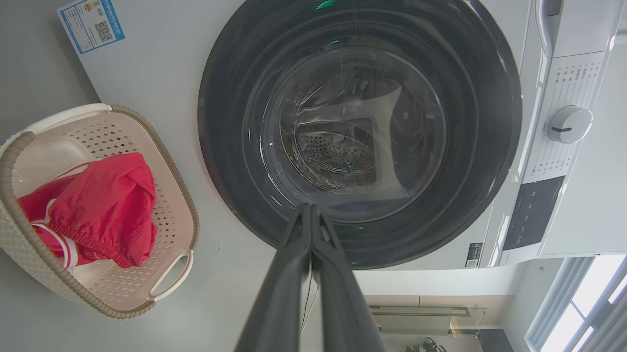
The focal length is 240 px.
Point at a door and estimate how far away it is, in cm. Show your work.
Pixel: (235, 98)
Opposite edges: (199, 134), (518, 134)
Size in the image = 518 - 199 = 319 px
Real size: about 45.9 cm
Distance = focal length * real size / size in the image = 240 * 45.9 / 319 = 34.5 cm
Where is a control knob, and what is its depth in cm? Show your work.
Pixel: (568, 125)
Opposite edges: (563, 144), (575, 105)
Size in the image = sqrt((575 - 563)^2 + (144 - 105)^2) = 41 px
Real size: about 5.3 cm
Distance = focal length * real size / size in the image = 240 * 5.3 / 41 = 31.0 cm
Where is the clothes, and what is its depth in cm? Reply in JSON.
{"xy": [103, 201], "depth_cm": 29.1}
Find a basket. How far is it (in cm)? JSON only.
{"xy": [172, 196], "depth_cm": 44.3}
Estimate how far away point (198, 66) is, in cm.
35.6
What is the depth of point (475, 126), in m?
0.328
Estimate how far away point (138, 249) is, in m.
0.362
